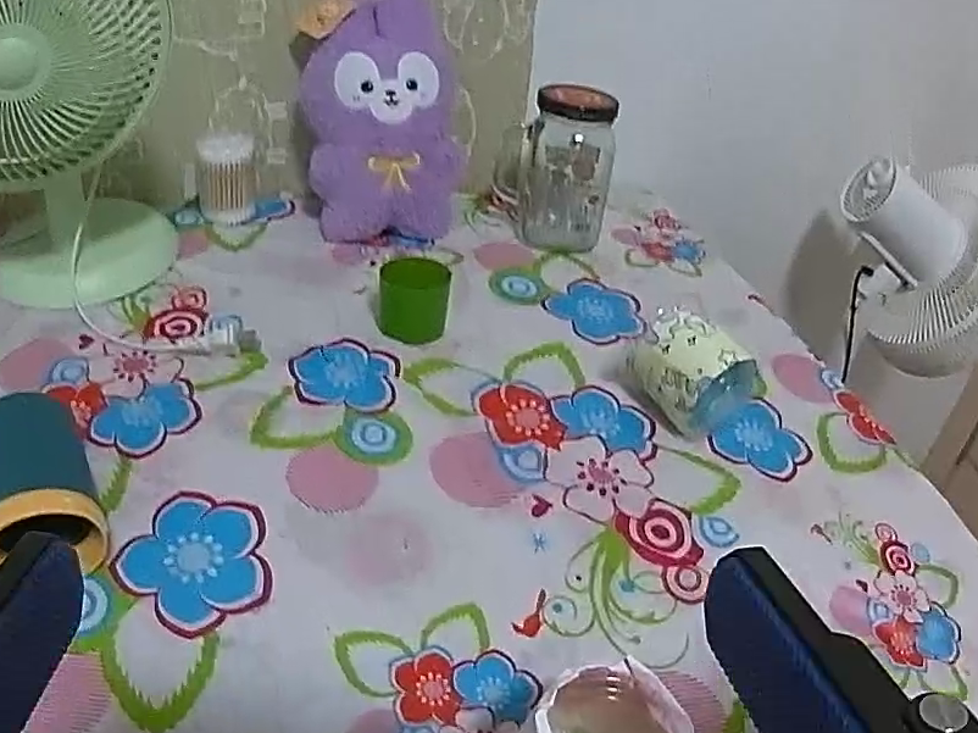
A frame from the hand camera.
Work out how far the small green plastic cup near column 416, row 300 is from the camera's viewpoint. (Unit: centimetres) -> 52.7 centimetres.
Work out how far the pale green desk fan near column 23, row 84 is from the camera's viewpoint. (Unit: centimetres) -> 42.2 centimetres.
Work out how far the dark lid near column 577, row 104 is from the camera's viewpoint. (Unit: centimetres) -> 60.7 centimetres.
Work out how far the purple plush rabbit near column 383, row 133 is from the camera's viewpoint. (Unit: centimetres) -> 62.6 centimetres.
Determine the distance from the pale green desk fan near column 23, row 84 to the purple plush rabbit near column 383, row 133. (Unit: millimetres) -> Just about 307 millimetres.
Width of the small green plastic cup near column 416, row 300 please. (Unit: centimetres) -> About 5.5 centimetres across.
